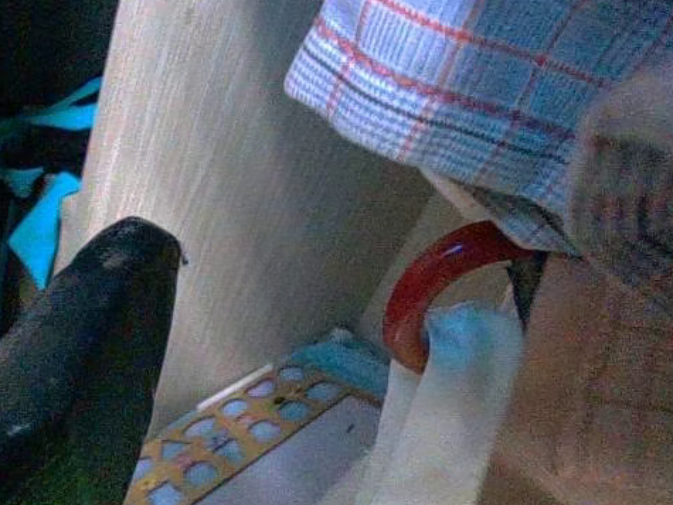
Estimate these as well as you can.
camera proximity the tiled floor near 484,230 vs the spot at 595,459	Not visible.
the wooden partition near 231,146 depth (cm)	38.8
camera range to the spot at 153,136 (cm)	35.2
